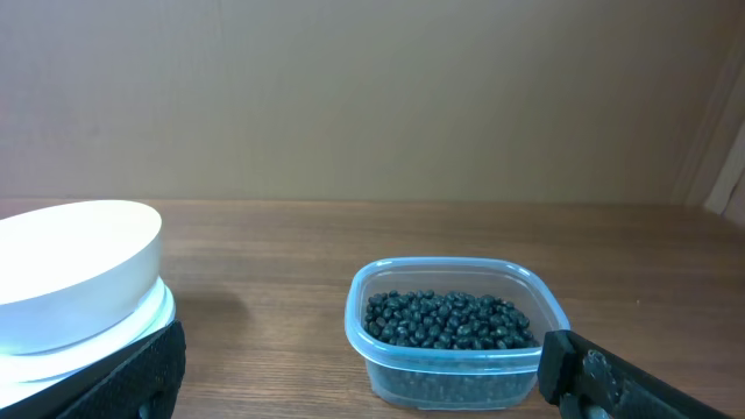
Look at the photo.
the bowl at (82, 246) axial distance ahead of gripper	26 cm.
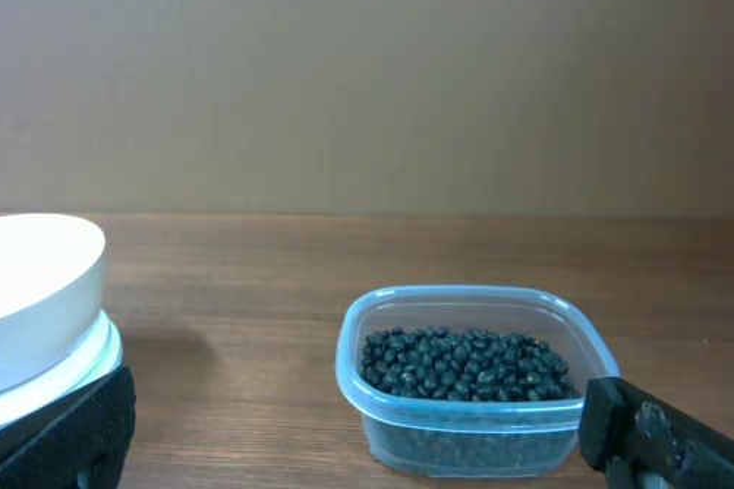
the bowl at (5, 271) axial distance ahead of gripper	26 cm.
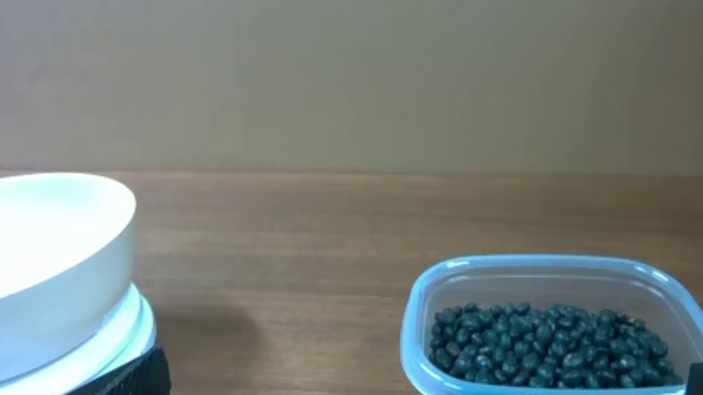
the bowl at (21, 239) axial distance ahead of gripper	26 cm.
